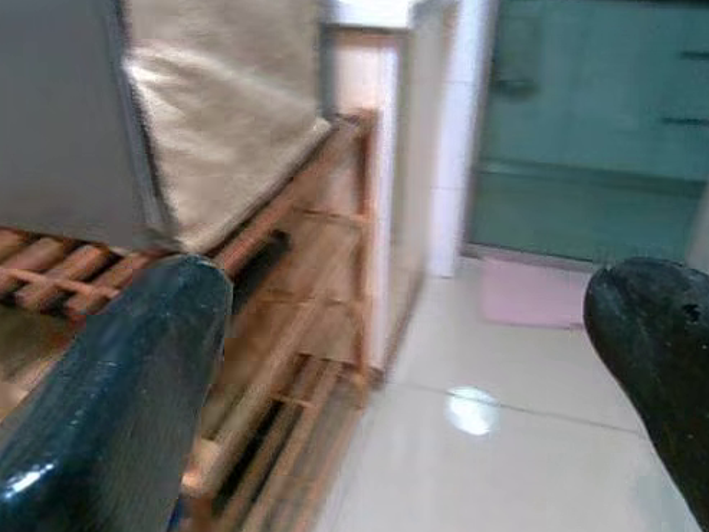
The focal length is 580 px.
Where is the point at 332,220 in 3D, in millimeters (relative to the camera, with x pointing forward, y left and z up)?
(987, 36, 77)

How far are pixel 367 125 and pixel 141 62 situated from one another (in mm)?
518

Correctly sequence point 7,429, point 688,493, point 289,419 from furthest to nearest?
point 289,419
point 688,493
point 7,429

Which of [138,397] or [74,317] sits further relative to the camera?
[74,317]

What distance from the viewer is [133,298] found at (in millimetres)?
78

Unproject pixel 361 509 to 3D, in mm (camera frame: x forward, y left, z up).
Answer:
(1009, -13, -412)

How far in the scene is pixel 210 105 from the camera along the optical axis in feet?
1.548

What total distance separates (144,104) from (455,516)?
0.851m

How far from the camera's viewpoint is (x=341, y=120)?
85.9 centimetres

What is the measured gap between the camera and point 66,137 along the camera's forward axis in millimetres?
466

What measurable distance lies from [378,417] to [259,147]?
0.765m

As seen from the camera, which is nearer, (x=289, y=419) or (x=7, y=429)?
(x=7, y=429)

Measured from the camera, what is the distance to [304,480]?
3.326ft

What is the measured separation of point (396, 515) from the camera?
99.8cm

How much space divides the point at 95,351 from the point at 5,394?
2.040ft

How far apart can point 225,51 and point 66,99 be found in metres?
0.129

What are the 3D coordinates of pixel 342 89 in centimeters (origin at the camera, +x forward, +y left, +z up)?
(91.4, 1.8, 27.9)

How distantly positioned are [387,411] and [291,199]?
0.670m

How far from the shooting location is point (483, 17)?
127.5 centimetres

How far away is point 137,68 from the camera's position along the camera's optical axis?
1.352ft

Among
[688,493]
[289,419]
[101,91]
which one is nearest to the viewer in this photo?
[688,493]

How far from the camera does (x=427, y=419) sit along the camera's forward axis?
46.37 inches
